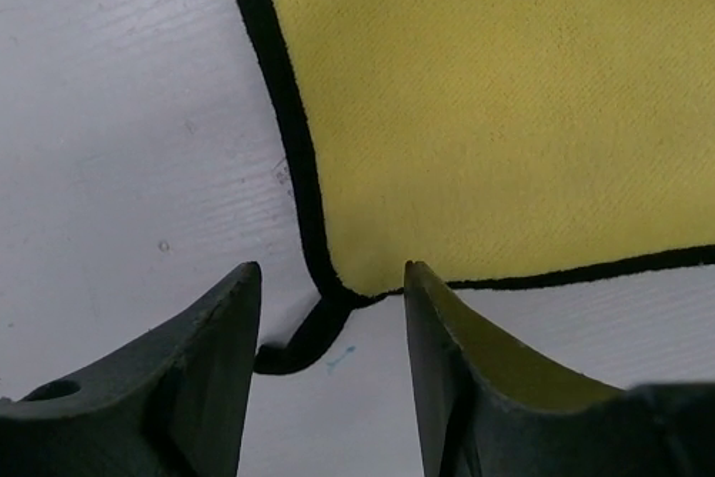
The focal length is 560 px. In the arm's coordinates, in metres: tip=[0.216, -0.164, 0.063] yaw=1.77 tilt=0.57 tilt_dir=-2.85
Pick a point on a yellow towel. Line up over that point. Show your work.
Yellow towel: pixel (534, 43)
Where the gripper would land: (347, 210)
Offset right in the picture ≈ 0.060 m
Offset up in the picture ≈ 0.057 m
Picture right, in the arm's axes = (cos(yaw), sin(yaw)) = (cos(1.77), sin(1.77)) = (-0.198, 0.980)
Picture up, in the arm's axes = (-sin(yaw), cos(yaw)) = (-0.980, -0.198)
Move = offset right · picture right + offset up · picture up = 0.060 · (-0.198, 0.980) + 0.057 · (-0.980, -0.198) = (-0.068, 0.048) m
Goal = tip + move = (0.216, -0.164) + (-0.068, 0.048) = (0.148, -0.116) m
Length of the move = √((-0.068)² + 0.048²) = 0.083 m
Lined up before the move (within 0.02 m)? 0.083 ≥ 0.02, so no
